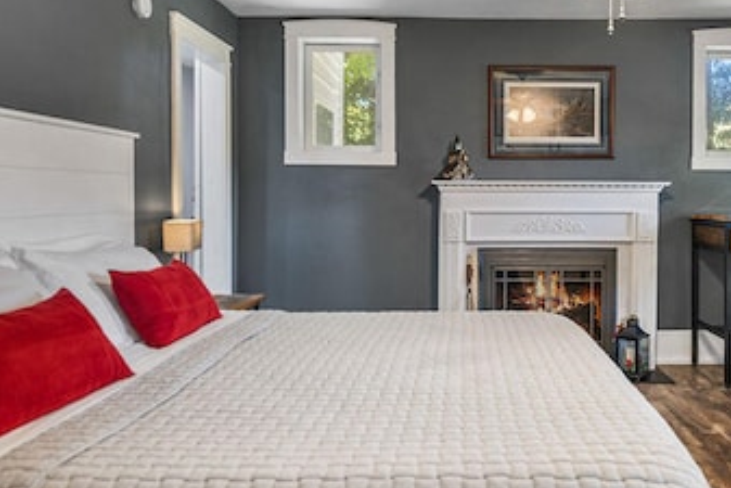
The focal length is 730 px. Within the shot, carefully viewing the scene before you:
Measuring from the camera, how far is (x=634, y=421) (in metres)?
1.55

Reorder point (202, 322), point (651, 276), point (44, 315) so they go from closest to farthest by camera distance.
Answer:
point (44, 315), point (202, 322), point (651, 276)

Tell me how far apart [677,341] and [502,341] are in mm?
2989

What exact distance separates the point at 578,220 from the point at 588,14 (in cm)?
142

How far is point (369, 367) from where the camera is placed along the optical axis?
221cm

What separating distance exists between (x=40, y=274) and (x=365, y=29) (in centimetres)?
326

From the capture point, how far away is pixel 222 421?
1.71 meters

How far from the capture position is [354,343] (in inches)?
102

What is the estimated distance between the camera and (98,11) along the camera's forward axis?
3468 millimetres

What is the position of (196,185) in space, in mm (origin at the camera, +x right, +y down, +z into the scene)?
(-1063, -378, 5005)

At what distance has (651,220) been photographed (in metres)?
4.77

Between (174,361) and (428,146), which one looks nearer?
(174,361)

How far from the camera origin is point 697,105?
4.86 m

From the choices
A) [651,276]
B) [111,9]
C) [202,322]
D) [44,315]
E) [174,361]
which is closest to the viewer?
[44,315]

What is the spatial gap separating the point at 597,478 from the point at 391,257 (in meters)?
3.94

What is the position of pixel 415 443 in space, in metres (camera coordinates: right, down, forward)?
(0.11, 0.41, 1.50)

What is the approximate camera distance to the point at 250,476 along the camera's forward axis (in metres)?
1.39

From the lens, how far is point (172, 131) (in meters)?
4.24

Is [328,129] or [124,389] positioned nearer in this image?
[124,389]

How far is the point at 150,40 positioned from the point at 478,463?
3.24 metres

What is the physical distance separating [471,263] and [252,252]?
1.54 m

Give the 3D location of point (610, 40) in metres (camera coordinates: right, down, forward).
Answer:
(1.72, -1.43, 4.93)
